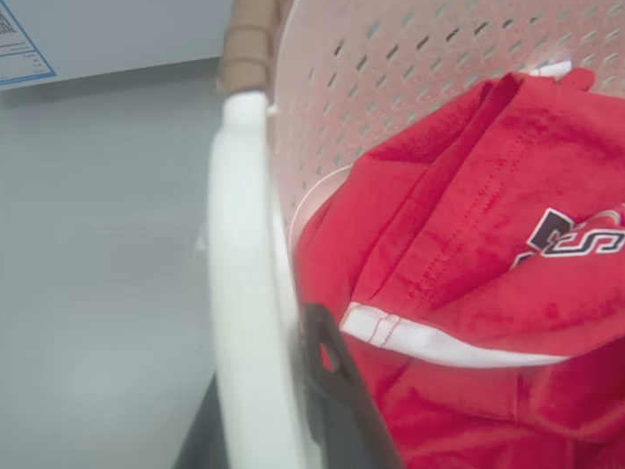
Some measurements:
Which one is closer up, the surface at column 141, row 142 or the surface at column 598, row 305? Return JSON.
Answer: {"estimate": "surface at column 598, row 305"}
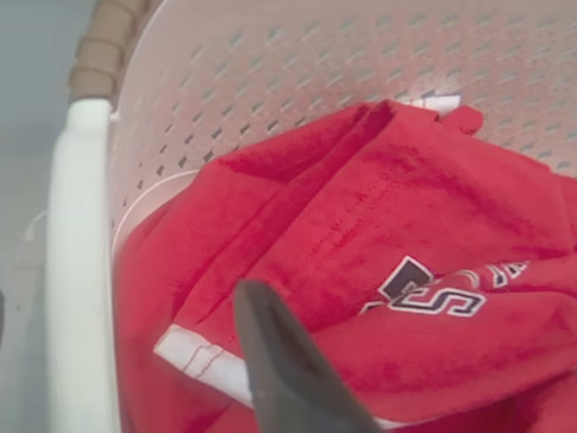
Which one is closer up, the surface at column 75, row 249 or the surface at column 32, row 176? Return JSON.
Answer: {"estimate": "surface at column 75, row 249"}
